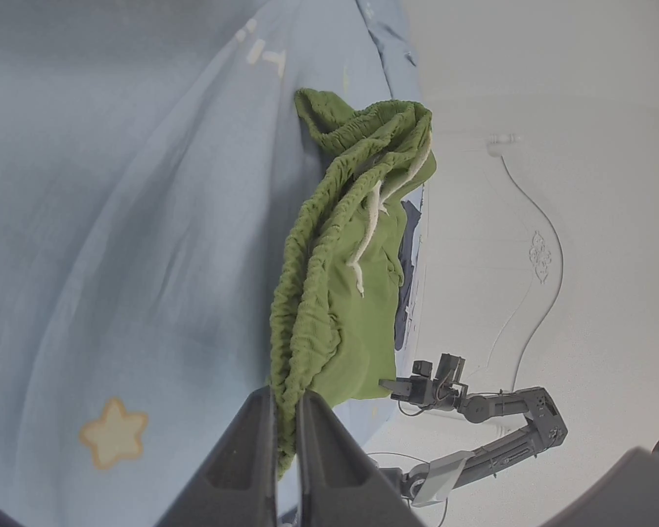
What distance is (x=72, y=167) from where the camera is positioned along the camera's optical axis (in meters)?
0.06

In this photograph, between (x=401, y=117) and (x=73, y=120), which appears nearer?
(x=73, y=120)

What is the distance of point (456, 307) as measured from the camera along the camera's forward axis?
3.326 feet

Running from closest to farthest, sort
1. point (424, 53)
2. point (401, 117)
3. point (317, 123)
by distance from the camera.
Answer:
1. point (401, 117)
2. point (317, 123)
3. point (424, 53)

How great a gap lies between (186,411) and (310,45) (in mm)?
341

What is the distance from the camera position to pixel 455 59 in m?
1.28

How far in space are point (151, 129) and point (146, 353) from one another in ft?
0.35

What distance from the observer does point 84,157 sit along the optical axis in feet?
0.21

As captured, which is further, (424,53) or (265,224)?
(424,53)

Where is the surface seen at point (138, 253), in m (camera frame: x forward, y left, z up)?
(0.092, 0.083, 0.004)

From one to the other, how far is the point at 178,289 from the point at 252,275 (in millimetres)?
56

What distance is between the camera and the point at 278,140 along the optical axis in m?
0.18

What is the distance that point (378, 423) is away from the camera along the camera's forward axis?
0.68 meters

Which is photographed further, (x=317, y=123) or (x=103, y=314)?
(x=317, y=123)

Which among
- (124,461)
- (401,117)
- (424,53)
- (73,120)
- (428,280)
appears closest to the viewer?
(73,120)

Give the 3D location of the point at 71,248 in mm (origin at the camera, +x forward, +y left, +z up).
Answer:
(64, 94, 5)

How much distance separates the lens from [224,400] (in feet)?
0.47

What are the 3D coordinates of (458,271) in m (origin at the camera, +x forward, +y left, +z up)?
(1.063, -0.560, -0.033)

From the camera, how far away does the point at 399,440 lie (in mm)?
848

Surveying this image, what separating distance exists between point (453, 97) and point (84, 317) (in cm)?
214.9

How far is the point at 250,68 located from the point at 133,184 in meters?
0.12

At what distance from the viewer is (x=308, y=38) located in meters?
0.22

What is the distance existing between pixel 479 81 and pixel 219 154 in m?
2.02
